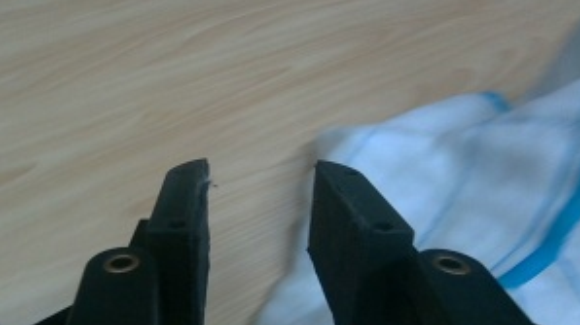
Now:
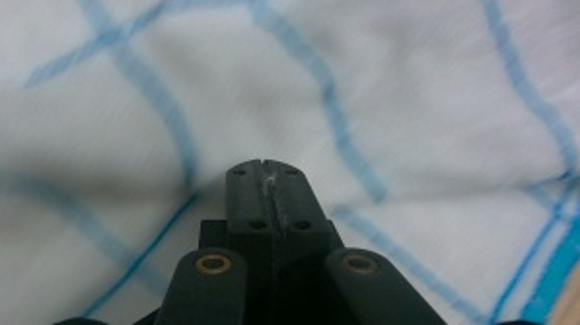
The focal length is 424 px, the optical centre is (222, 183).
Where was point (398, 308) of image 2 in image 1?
on the gripper
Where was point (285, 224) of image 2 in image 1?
on the gripper
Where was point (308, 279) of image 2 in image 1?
on the gripper
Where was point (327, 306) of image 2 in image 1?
on the gripper
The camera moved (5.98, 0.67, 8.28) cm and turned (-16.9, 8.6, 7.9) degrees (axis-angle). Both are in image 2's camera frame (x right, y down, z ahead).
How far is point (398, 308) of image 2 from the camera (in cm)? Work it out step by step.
In image 1: it moves with the camera, so can't triangulate
Depth by eye ≈ 6.2 cm
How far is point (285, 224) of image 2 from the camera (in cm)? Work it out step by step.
In image 1: it moves with the camera, so can't triangulate
Depth by eye ≈ 8.0 cm
